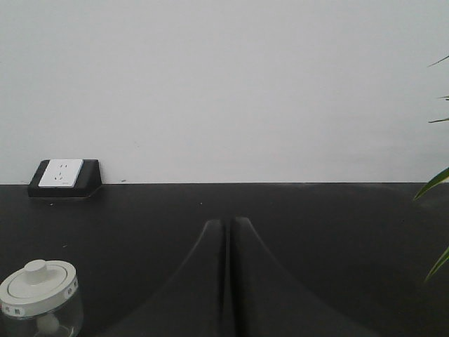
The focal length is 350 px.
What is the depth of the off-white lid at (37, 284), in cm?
40.3
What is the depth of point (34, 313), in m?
0.371
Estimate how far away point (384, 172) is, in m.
0.884
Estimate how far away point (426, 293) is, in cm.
48.8
